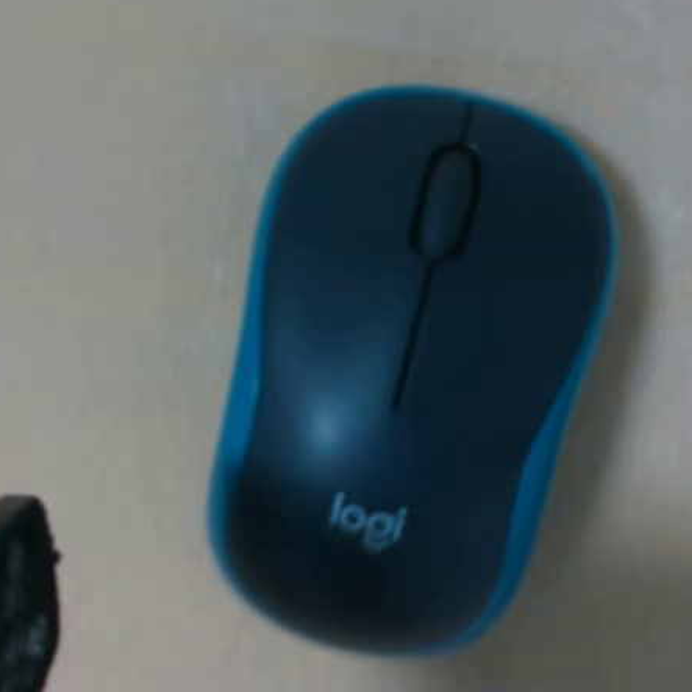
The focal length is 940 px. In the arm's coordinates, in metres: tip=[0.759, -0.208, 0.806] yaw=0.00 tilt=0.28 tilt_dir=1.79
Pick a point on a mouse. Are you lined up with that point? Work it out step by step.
Mouse: pixel (413, 372)
Spot straight below the gripper: (418, 497)
Error right in the image ≈ -0.001 m
Error up in the image ≈ 0.019 m
Image right, in the arm's axes = (cos(yaw), sin(yaw)) = (cos(0.00), sin(0.00)) = (1.000, 0.000)
Image up, in the arm's axes = (-sin(yaw), cos(yaw)) = (0.000, 1.000)
Move = error right × image right + error up × image up = -0.001 × (1.000, 0.000) + 0.019 × (0.000, 1.000) = (-0.001, 0.019) m
Goal = tip + move = (0.759, -0.208) + (-0.001, 0.019) = (0.758, -0.189) m
Distance to move = √((-0.001)² + 0.019²) = 0.019 m
Lined up (within 0.02 m)? 0.019 < 0.02, so yes
